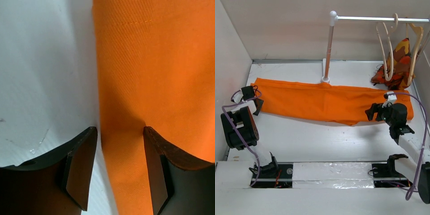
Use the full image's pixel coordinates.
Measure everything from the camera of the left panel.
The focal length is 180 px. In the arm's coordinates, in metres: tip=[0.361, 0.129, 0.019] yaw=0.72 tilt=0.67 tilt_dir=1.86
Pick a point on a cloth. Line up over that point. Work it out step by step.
Cloth: pixel (183, 76)
Going straight down, the gripper lands at: (118, 128)
Gap right in the picture ≈ 0.059 m
Gap up in the picture ≈ 0.043 m
Picture right, in the arm's axes = (cos(yaw), sin(yaw)) = (cos(0.72), sin(0.72)) = (0.752, 0.659)
Picture up, in the arm's axes = (-sin(yaw), cos(yaw)) = (-0.659, 0.752)
Move = gap right × picture right + gap up × picture up = 0.059 × (0.752, 0.659) + 0.043 × (-0.659, 0.752) = (0.016, 0.071) m
New position = tip + move = (0.361, 0.129) + (0.016, 0.071) = (0.377, 0.200) m
Length of the move = √(0.016² + 0.071²) = 0.073 m
Lined up already (within 0.02 m)? 0.073 ≥ 0.02, so no
